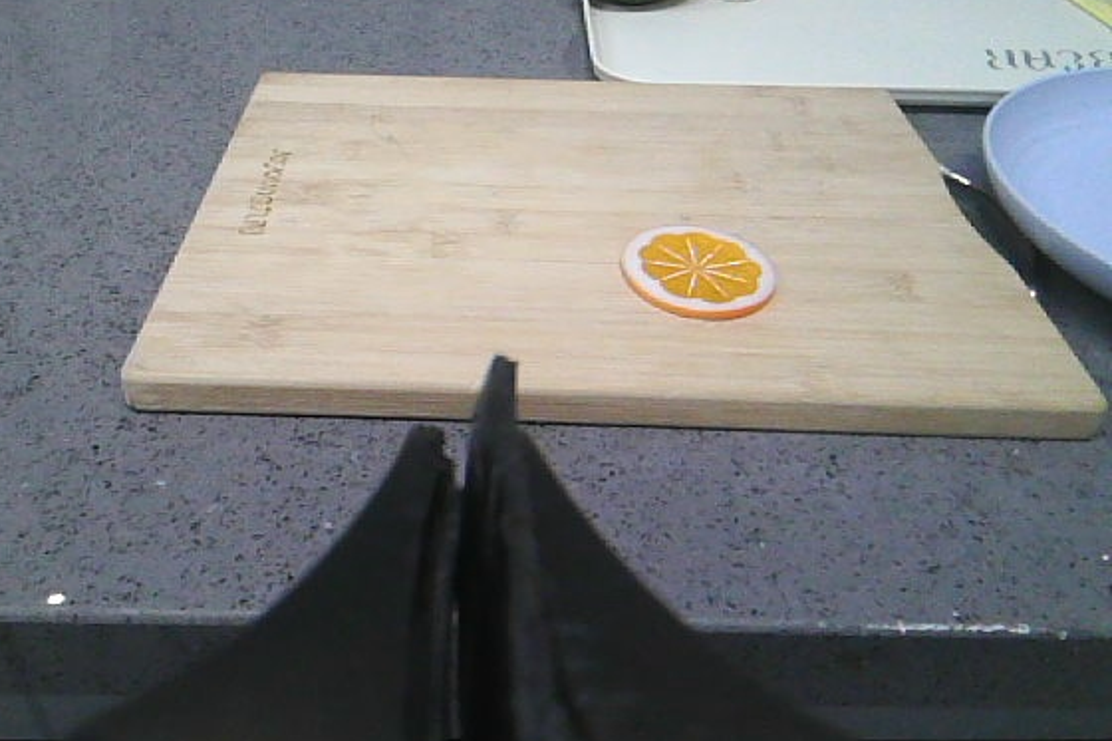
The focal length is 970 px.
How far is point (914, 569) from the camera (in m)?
0.29
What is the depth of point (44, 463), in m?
0.32
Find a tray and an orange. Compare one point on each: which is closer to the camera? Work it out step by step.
Tray: at (946, 22), depth ≈ 62.8 cm
Orange: at (699, 273), depth ≈ 37.3 cm
Depths: 37.3 < 62.8
Closer: orange
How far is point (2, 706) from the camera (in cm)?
29.2
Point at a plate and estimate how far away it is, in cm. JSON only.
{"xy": [1047, 132], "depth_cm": 48.3}
